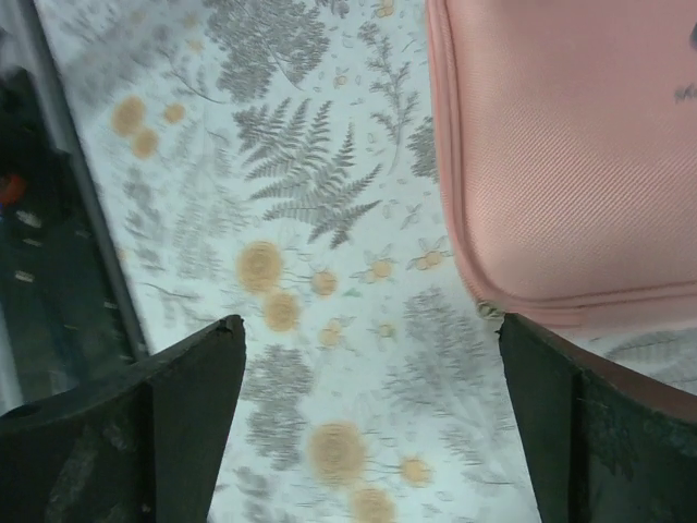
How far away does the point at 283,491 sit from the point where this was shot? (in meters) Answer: I'd say 0.321m.
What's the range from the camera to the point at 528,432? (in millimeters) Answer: I'd say 121mm.
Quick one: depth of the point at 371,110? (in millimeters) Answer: 357mm from the camera.
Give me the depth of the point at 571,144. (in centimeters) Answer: Roughly 20.3cm.
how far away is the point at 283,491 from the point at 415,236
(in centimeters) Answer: Just about 19.6cm.
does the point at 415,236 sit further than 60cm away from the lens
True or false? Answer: false
